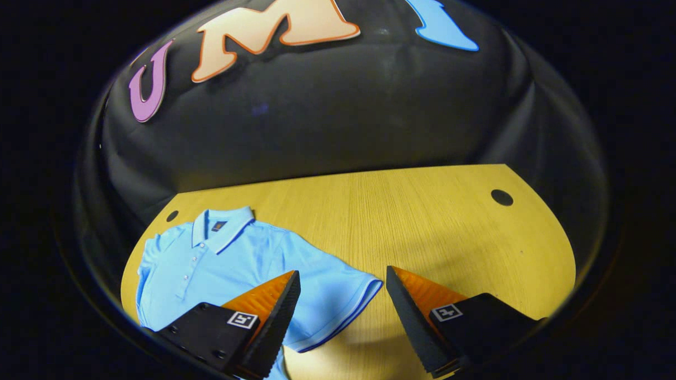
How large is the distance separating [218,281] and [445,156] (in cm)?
54.1

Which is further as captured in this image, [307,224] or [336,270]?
[307,224]

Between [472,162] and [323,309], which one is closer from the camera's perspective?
[323,309]

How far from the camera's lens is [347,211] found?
0.282 meters

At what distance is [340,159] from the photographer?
0.381 m

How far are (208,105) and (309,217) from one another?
362 millimetres

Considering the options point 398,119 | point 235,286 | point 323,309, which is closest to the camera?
point 323,309

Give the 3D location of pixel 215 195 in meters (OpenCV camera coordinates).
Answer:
(-0.340, 0.015, 0.412)

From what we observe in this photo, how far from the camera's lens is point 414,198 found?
0.921ft

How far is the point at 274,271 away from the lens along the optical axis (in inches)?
8.28

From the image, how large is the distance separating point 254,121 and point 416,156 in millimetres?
364

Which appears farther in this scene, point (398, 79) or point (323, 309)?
point (398, 79)

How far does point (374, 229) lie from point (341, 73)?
310 mm

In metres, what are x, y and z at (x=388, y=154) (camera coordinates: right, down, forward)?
(0.110, -0.088, 0.373)

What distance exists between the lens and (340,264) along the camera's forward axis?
0.665ft

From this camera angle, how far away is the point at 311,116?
1.040 feet

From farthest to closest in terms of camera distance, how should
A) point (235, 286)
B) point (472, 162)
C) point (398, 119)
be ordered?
1. point (472, 162)
2. point (398, 119)
3. point (235, 286)

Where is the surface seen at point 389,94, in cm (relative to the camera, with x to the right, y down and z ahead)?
(9.8, -20.9, 28.7)

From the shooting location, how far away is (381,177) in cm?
35.4

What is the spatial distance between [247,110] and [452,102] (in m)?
0.433

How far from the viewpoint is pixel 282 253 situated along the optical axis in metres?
0.237

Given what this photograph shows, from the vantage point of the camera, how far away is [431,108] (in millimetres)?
297

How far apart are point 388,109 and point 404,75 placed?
92mm
